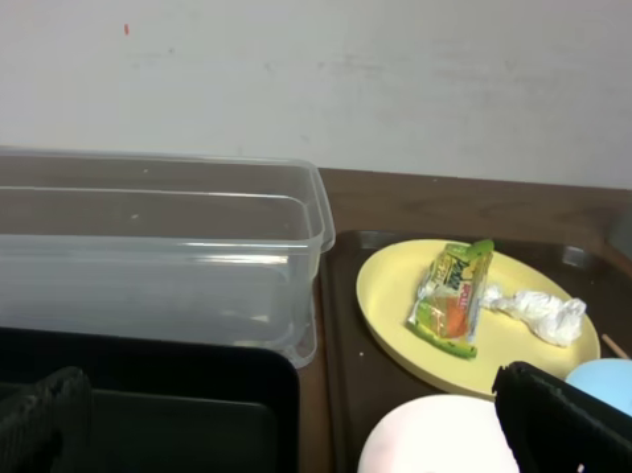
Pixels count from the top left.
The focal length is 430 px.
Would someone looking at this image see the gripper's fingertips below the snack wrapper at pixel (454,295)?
Yes.
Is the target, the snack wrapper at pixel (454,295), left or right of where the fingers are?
Hmm, right.
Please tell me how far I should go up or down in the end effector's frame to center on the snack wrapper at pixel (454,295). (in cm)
The gripper should go 13.6 cm down.
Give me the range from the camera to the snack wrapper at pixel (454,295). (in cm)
Around 37.0 cm.
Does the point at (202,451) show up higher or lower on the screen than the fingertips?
In the picture, the point at (202,451) appears lower than the fingertips.
